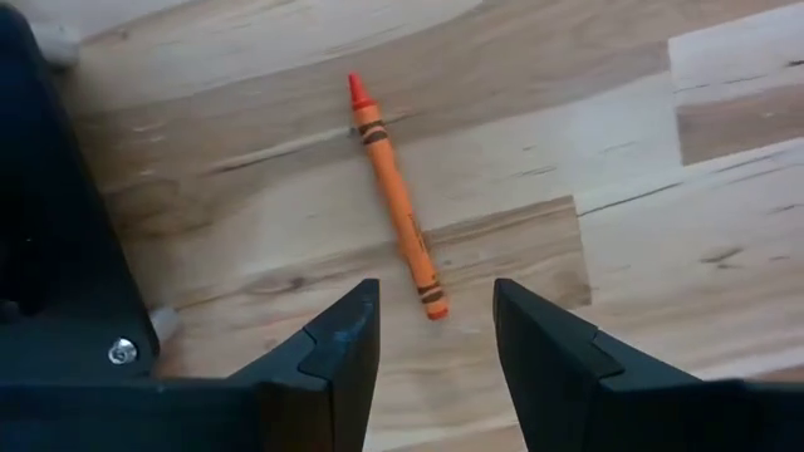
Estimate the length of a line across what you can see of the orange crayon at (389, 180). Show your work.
Real size ≈ 9.4 cm
Edge pixels: (351, 73), (439, 319)
Size in pixels = √((439 - 351)² + (319 - 73)²) = 261 px
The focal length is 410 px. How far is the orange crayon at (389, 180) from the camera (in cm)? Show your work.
Depth = focal length × real size / size in pixels = 410 × 9.4 / 261 = 14.8 cm
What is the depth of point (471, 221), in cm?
15.0
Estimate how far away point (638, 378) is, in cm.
5.8
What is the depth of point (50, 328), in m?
0.133
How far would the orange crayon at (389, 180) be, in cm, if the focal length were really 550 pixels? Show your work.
Depth = focal length × real size / size in pixels = 550 × 9.4 / 261 = 19.8 cm
